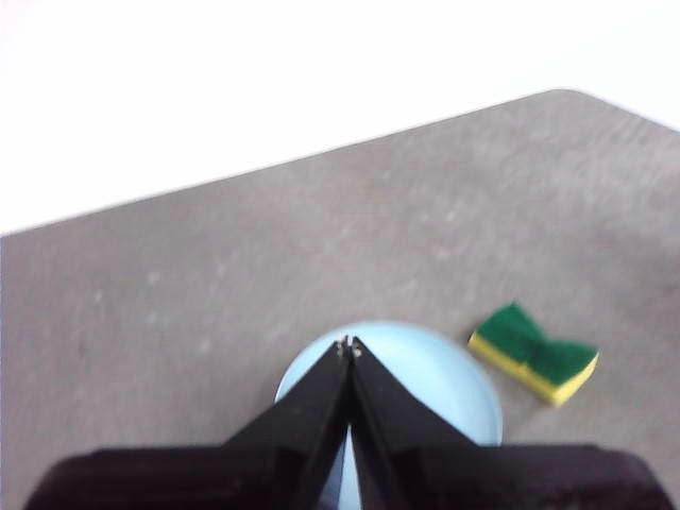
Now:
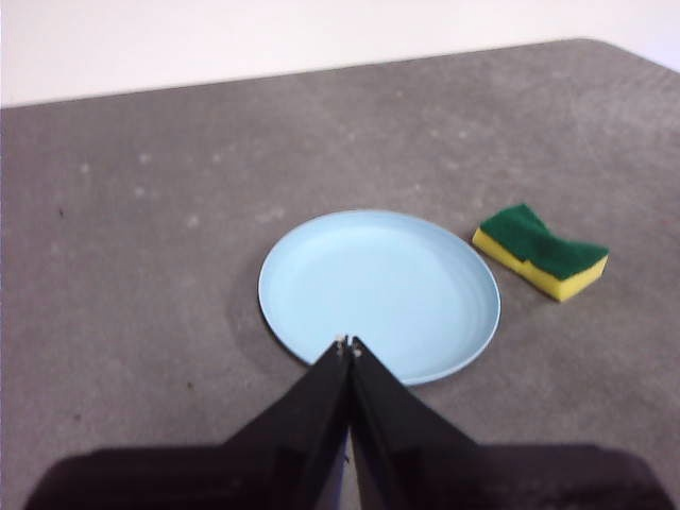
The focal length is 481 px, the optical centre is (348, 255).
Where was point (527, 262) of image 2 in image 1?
[523, 366]
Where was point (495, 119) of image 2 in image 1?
[480, 195]
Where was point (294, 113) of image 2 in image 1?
[290, 209]
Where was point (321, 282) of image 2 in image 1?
hidden
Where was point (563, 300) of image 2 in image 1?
[559, 404]
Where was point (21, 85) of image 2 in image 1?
[29, 210]
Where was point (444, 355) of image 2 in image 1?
hidden
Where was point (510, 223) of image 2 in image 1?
[504, 327]
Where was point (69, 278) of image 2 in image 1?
[96, 427]
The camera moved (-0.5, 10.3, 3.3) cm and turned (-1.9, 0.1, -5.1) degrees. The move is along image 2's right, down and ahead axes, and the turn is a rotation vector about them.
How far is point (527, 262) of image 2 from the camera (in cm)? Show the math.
Same point in image 1: (523, 366)
Lens distortion: small
Corrected for the turn = (523, 366) rotated by (1.9, -0.1, 5.1) degrees = (511, 364)
Parallax in y = 364 - 262 = 102 px
Pixels from centre = 364 - 255 = 109 px
Depth = (focal length * move down - pixels from centre * move ahead) / parallax = (481 * 10.3 - 109 * 3.3) / 102 = (4954.3 - 359.7) / 102 = 4594.6 / 102 = 45.0 cm
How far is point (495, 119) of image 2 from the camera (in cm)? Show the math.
Same point in image 1: (480, 195)
Lens distortion: small
Corrected for the turn = (480, 195) rotated by (1.9, -0.1, 5.1) degrees = (485, 191)
Parallax in y = 191 - 119 = 72 px
Pixels from centre = 191 - 255 = -64 px
Depth = (focal length * move down - pixels from centre * move ahead) / parallax = (481 * 10.3 - (-64) * 3.3) / 72 = (4954.3 - (-211.2)) / 72 = 5165.5 / 72 = 71.7 cm
